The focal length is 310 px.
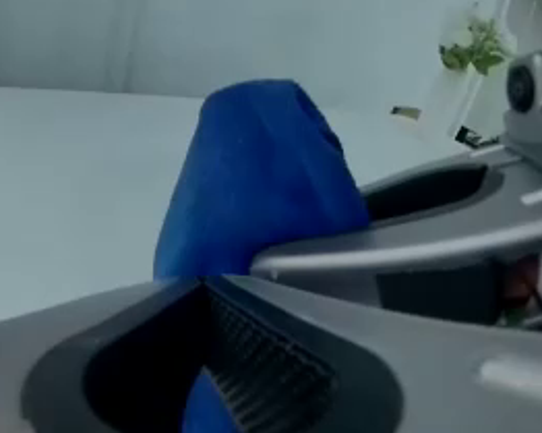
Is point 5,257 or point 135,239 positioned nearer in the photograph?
point 5,257

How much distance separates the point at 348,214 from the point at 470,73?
723 millimetres

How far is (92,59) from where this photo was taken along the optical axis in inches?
17.41

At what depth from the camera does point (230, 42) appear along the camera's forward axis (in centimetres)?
59.0

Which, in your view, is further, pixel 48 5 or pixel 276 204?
pixel 48 5

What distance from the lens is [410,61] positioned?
1.05 meters

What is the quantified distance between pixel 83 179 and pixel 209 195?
0.643ft

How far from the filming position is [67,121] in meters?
0.30

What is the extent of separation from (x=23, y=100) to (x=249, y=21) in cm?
48.8

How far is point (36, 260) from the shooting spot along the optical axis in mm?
170

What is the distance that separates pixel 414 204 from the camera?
12.6 centimetres

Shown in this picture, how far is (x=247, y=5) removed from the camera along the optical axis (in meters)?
0.55

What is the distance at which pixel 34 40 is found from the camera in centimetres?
35.8

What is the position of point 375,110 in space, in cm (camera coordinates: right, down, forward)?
(38.7, -35.8, 108.7)

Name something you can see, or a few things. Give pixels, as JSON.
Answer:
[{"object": "cloth", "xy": [259, 168]}]

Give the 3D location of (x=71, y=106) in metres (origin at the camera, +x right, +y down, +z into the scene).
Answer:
(-0.259, -0.132, 0.334)

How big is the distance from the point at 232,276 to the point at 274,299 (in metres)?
0.02

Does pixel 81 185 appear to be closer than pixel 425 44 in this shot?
Yes
